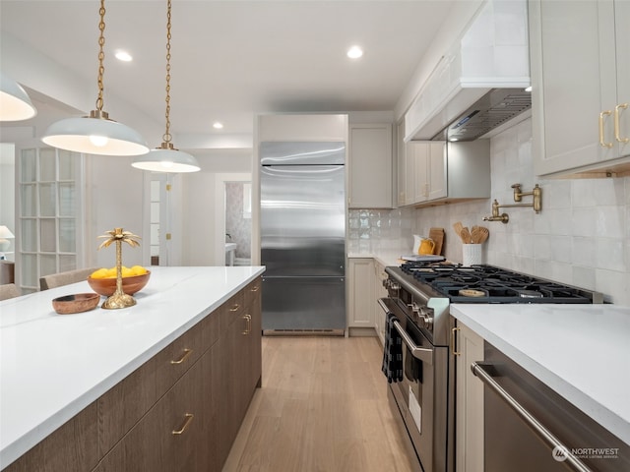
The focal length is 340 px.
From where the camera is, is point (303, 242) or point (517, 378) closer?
point (517, 378)

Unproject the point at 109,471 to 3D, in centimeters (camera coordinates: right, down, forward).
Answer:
(-44, 50, 71)

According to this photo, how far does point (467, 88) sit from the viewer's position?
55.4 inches

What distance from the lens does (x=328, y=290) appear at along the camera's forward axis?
11.8ft

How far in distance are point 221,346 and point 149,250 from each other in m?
3.52

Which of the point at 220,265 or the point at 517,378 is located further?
the point at 220,265

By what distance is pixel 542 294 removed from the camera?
1.36 metres

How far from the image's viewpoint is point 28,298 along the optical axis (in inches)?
56.4

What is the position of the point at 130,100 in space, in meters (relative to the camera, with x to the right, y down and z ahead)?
(-2.16, -1.58, 3.92)

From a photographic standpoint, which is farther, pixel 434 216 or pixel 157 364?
pixel 434 216

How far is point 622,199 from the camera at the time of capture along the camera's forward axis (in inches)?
49.6

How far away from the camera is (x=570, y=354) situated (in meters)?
0.77

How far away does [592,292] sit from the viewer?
1.34 m

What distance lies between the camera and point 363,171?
12.7 feet

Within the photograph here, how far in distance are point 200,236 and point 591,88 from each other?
18.7ft

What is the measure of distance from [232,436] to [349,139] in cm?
318

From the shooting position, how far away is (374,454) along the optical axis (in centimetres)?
176

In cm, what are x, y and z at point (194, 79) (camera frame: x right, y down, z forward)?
(-118, -154, 329)

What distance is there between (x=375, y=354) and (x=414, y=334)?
5.69ft

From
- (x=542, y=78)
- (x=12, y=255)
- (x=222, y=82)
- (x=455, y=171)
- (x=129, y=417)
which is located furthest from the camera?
(x=12, y=255)

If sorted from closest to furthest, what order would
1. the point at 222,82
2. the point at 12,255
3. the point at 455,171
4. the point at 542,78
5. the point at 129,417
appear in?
the point at 129,417
the point at 542,78
the point at 455,171
the point at 222,82
the point at 12,255

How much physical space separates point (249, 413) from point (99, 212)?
2721 mm

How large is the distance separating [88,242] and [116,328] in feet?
9.86
